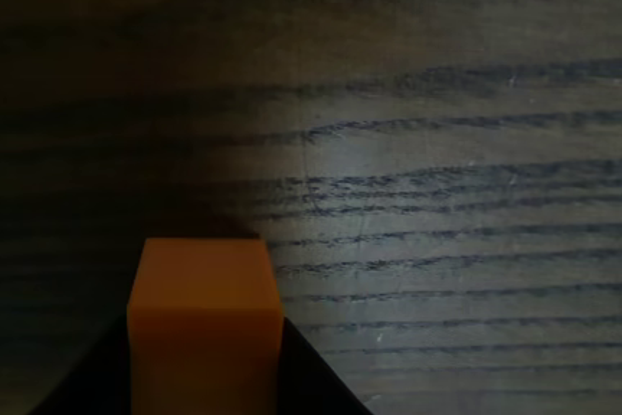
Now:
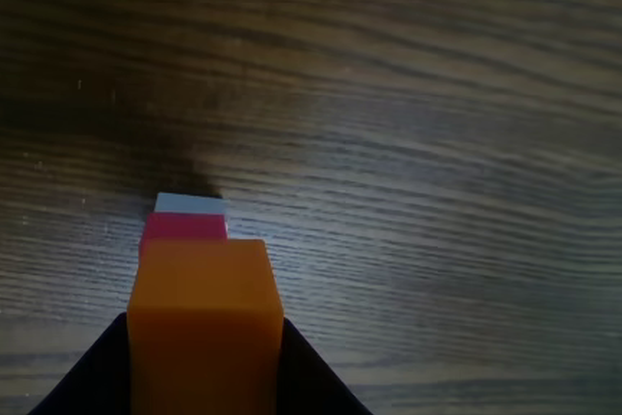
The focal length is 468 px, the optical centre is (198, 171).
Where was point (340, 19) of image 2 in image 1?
out of view
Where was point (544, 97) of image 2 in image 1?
out of view
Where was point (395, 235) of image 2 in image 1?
out of view
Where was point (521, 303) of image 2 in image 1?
out of view
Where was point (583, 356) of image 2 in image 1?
out of view
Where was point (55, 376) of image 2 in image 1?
on the gripper
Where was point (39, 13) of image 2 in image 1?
out of view
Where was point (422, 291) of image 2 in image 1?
out of view
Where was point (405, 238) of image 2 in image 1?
out of view
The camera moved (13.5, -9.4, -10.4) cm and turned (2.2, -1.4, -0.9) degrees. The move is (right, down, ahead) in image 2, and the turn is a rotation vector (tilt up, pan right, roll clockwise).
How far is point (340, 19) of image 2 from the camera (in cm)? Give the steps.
In image 1: out of view, so can't triangulate
Depth: about 16.7 cm
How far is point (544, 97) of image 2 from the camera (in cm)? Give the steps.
In image 1: out of view, so can't triangulate
Depth: about 17.5 cm
